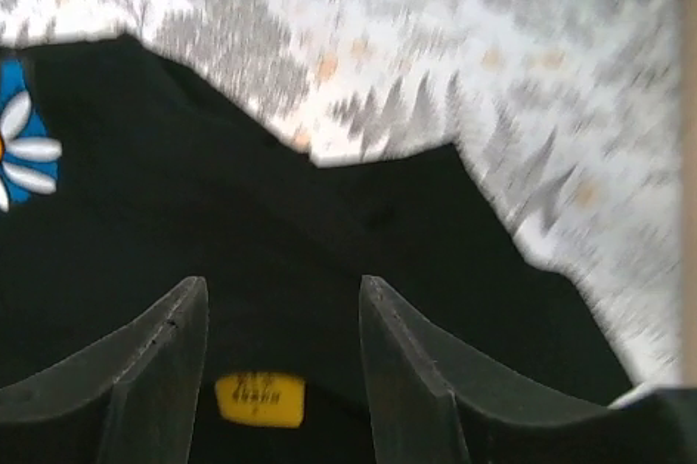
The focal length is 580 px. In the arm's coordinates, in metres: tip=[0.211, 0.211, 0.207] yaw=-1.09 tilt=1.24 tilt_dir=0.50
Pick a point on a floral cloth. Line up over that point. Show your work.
Floral cloth: at (496, 40)
Where the gripper would land: (299, 349)
Error right in the image ≈ 0.131 m
Error up in the image ≈ 0.218 m
Image right, in the arm's axes = (cos(yaw), sin(yaw)) = (cos(-1.09), sin(-1.09)) = (0.462, -0.887)
Image up, in the arm's axes = (-sin(yaw), cos(yaw)) = (0.887, 0.462)
Move = error right · image right + error up · image up = 0.131 · (0.462, -0.887) + 0.218 · (0.887, 0.462) = (0.254, -0.015) m
New position = tip + move = (0.211, 0.211) + (0.254, -0.015) = (0.465, 0.196) m
Distance to move = √(0.254² + (-0.015)²) = 0.254 m
Lined up to begin with (within 0.02 m)? 0.254 ≥ 0.02, so no
